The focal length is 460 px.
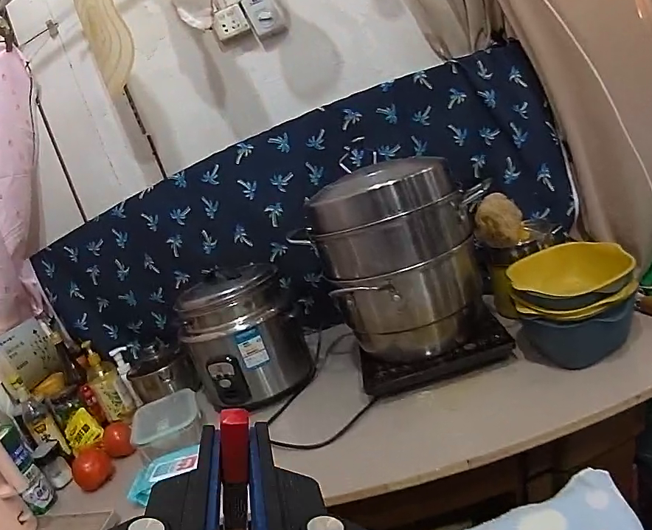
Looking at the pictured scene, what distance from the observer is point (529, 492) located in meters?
0.723

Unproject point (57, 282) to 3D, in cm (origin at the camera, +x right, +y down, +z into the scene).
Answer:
(-77.1, 3.3, 116.1)

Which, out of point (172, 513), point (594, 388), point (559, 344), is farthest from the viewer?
point (559, 344)

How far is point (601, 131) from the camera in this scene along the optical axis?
881 millimetres

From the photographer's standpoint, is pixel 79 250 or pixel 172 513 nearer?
pixel 172 513

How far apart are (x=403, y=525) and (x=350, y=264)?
46.1 cm

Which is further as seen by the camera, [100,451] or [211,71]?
[211,71]

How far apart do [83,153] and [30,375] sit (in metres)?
0.655

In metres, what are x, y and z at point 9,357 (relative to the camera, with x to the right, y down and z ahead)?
(-0.808, 0.222, 0.954)

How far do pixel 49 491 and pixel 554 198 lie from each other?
126.4 cm

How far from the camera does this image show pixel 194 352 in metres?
0.880

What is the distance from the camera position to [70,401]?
93.4cm

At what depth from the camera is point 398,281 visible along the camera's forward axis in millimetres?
743

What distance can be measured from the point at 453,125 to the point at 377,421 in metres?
0.712

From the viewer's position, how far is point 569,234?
949mm

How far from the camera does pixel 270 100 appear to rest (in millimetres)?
1152

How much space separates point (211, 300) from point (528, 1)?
0.973 metres

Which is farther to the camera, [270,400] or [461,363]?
[270,400]

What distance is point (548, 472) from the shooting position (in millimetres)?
714

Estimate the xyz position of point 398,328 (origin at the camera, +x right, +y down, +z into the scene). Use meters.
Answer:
(0.126, 0.105, 0.773)

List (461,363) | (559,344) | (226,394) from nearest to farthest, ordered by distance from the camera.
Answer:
(559,344)
(461,363)
(226,394)

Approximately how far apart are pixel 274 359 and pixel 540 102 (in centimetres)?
85.4

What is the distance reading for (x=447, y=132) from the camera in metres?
1.052
